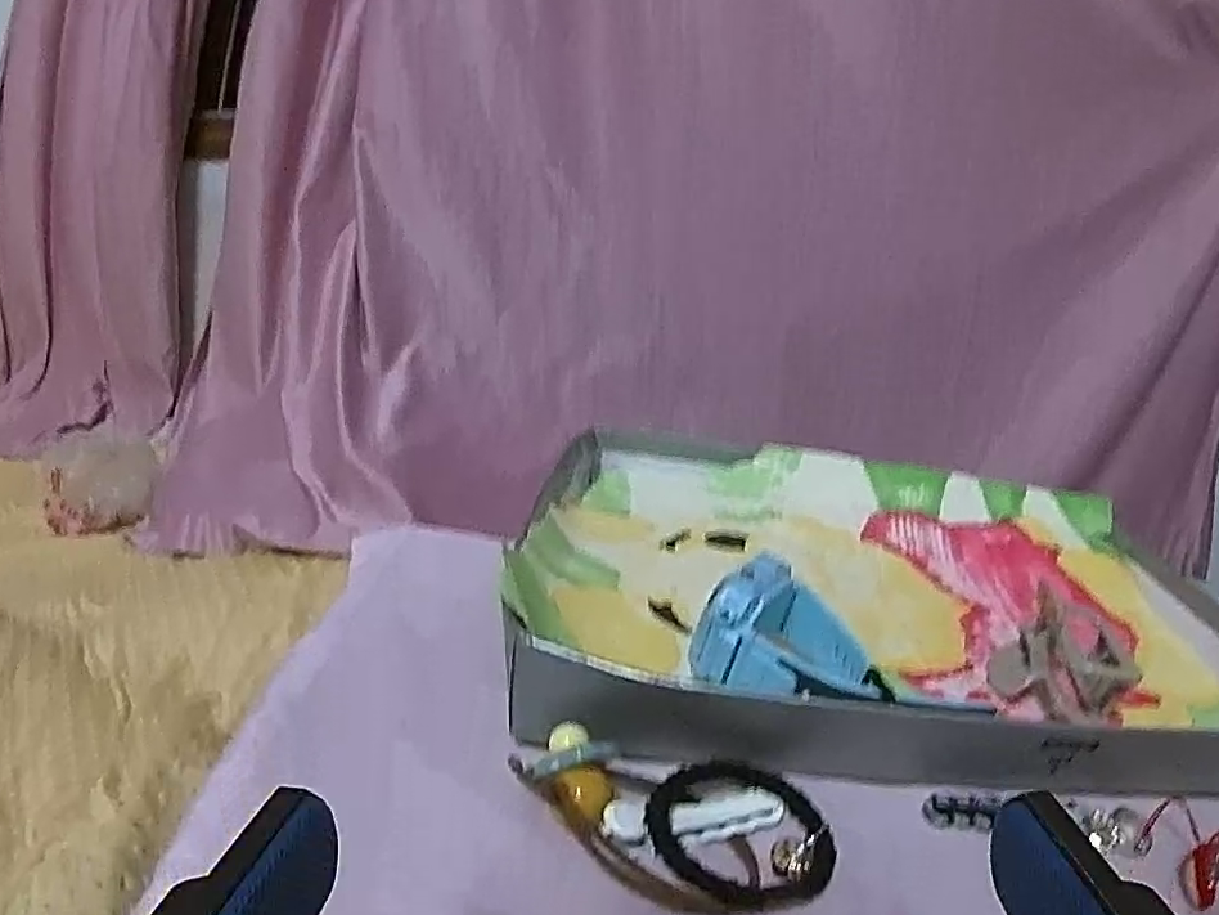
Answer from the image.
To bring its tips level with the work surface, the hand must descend 7.1 cm.
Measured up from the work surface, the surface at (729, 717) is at 2.4 cm.
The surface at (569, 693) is 2.3 cm above the work surface.
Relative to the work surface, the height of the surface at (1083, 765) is 1.7 cm.
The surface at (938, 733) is 2.7 cm above the work surface.
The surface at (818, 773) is 0.0 cm above the work surface.
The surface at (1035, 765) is 1.6 cm above the work surface.
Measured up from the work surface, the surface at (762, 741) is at 1.5 cm.
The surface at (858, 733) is 2.4 cm above the work surface.
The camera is 16.1 cm above the work surface.
